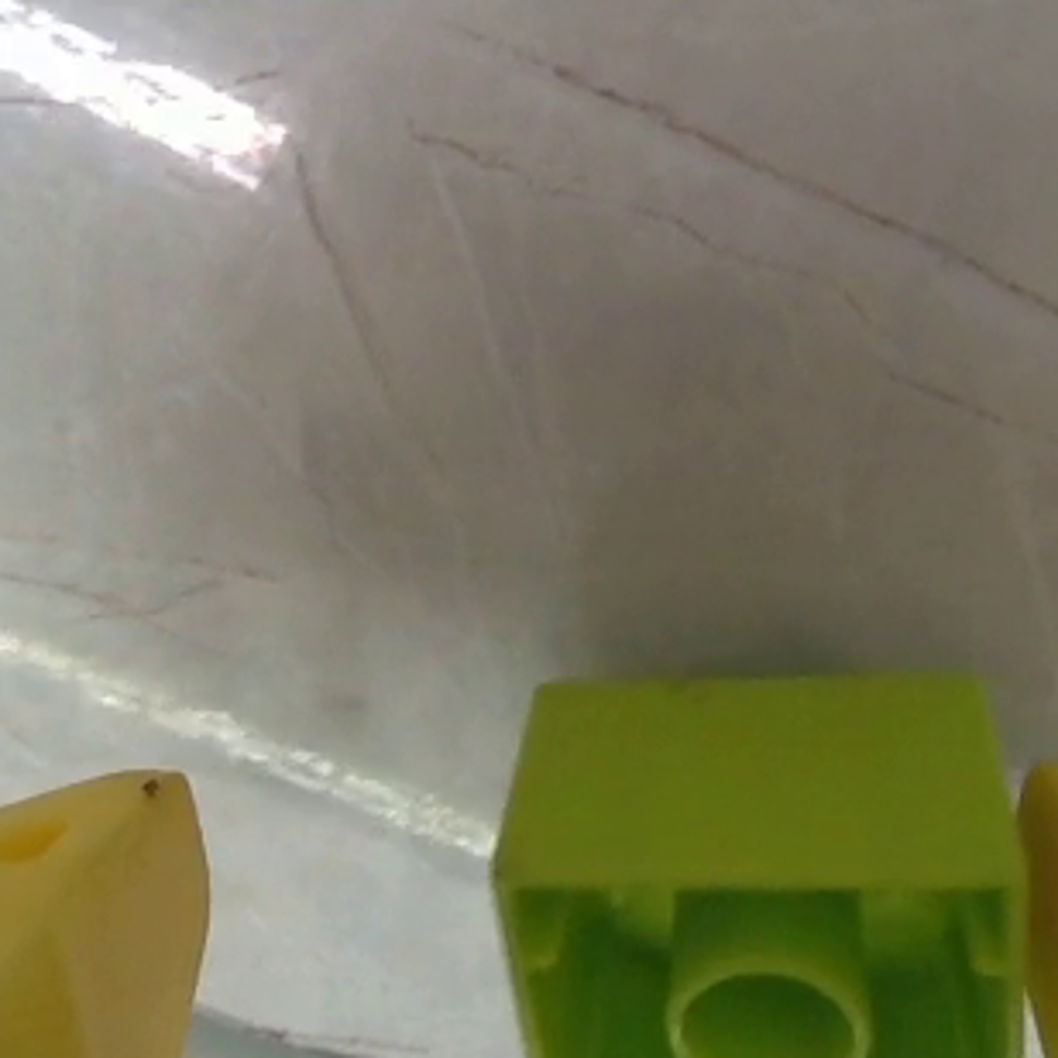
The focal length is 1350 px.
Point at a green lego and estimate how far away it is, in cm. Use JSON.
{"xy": [760, 877], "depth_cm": 8.1}
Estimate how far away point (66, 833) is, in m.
0.080
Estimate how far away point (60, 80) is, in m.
0.089
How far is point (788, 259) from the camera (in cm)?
8.7
